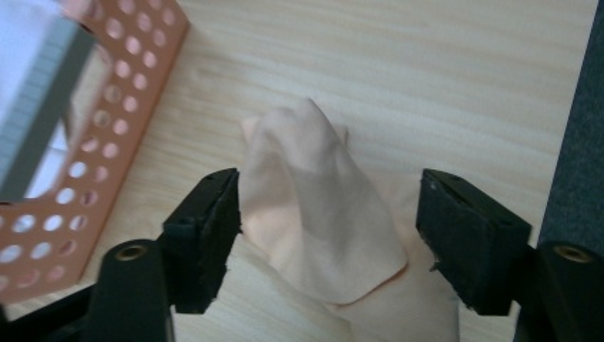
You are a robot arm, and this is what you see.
1. Give me the range from the camera to the peach cloth at column 321, row 214. Give it in m. Number only.
0.161
2. What's the z-distance of the point at column 581, row 151 from the camera? Give it in m. Number only.
0.757
3. hey which is further back, the point at column 530, row 30 or the point at column 94, row 34
point at column 530, row 30
4. Please tell me the depth of the point at column 111, row 100 as seen from the camera. Give it in m. Number only.
0.168
5. From the camera, how far is the point at column 46, row 275? Give it in m. Number only.
0.165
6. What distance separates the point at column 70, row 117 from the camera? Give it in m. Number only.
0.203
7. The point at column 185, row 77 — depth? Give it in m. Number only.
0.207
